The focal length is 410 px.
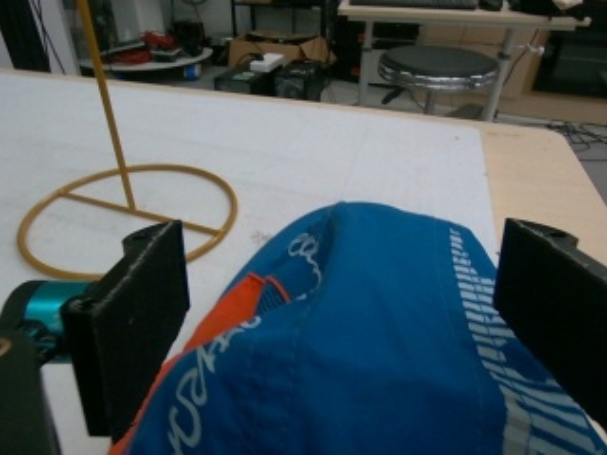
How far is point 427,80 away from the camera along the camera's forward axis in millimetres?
1054

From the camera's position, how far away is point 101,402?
0.065m

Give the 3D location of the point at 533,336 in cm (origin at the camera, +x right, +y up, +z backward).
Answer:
(4.9, -2.3, -8.8)

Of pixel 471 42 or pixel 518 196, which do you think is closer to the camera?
pixel 518 196

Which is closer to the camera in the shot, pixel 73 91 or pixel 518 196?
pixel 518 196

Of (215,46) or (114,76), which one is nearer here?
(114,76)

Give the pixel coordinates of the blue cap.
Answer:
(370, 332)

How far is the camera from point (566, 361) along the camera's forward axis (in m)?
0.078

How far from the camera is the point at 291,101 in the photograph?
0.556m

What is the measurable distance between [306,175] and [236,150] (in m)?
0.088

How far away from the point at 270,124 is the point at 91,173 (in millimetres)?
205

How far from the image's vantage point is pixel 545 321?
0.277ft

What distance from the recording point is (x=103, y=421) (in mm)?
66

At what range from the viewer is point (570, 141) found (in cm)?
214.5

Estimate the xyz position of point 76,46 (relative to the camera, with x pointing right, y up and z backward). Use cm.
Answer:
(-153.4, 122.7, -274.9)

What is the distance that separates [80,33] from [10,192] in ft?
9.817

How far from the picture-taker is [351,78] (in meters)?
3.024

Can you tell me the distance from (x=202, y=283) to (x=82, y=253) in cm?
9.2
